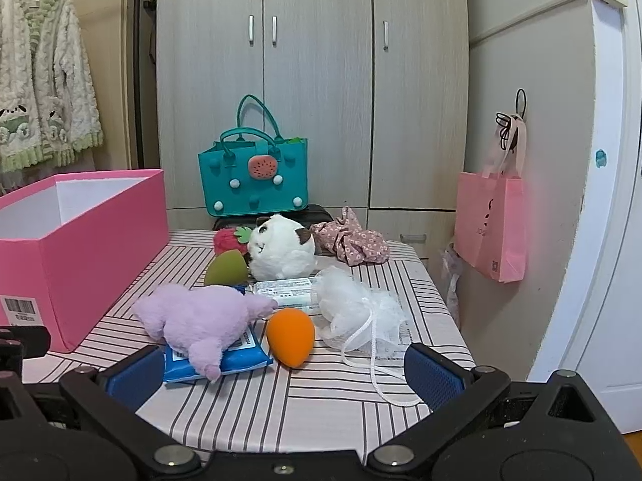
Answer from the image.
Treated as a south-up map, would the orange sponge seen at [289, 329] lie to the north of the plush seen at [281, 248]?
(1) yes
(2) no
(1)
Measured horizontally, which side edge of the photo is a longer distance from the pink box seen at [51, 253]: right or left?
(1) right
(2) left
(1)
